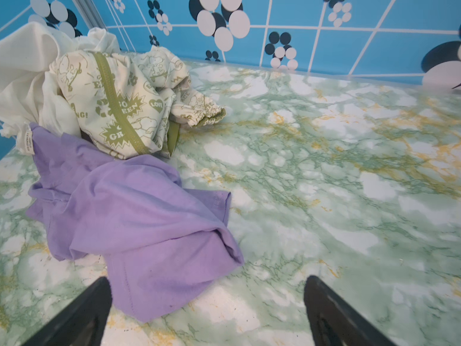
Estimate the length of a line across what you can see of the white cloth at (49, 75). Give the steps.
Physical span ≈ 20.1 cm
Opposite edges: (34, 22), (65, 132)
Span in the image = sqrt((65 - 34)^2 + (132 - 22)^2) = 114 px
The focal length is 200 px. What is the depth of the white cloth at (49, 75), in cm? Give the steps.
Distance = focal length * physical span / span in the image = 200 * 20.1 / 114 = 35.3 cm
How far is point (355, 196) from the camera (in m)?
0.291
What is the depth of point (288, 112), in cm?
39.7
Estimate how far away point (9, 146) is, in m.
0.561
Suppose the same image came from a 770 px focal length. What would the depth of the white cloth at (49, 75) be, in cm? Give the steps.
Distance = focal length * physical span / span in the image = 770 * 20.1 / 114 = 135.8 cm
